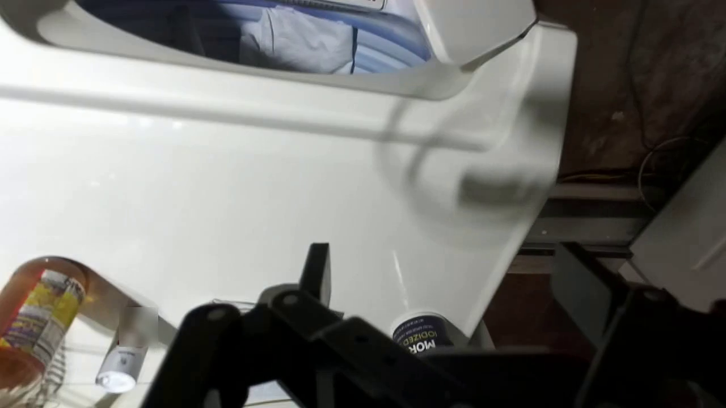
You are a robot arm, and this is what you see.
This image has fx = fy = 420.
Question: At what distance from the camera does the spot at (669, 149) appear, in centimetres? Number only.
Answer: 160.8

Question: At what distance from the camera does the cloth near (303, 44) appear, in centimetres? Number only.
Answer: 49.0

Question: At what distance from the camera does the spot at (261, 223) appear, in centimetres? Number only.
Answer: 45.7

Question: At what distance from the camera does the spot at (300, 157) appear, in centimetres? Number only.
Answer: 41.4

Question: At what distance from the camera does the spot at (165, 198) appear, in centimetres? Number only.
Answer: 42.2

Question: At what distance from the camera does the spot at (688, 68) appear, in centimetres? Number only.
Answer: 141.7

